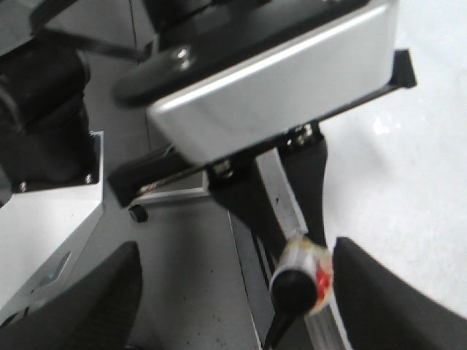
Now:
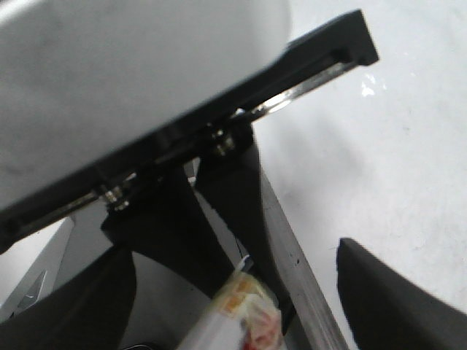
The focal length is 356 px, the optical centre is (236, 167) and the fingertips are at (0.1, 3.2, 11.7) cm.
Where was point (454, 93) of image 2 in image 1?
[455, 138]
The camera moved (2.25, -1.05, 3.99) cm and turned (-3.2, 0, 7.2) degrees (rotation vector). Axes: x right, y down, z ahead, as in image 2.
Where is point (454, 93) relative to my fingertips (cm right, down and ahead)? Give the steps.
Same point in image 1: (455, 138)
Lens distortion: small
Corrected for the turn = (455, 138) rotated by (3.2, 0, -7.2) degrees = (450, 90)
Disparity in x = 450 − 454 = -4 px, too small to triangulate
Depth by eye ≈ 19.2 cm
Right of the camera ≈ 11.6 cm
Down from the camera ≈ -3.9 cm
From the fingertips = (right, down, depth) − fingertips = (11.6, -3.9, 19.2) − (0.1, 3.2, 11.7) = (11.5, -7.1, 7.5) cm
Would closing now pinch that exact spot? no
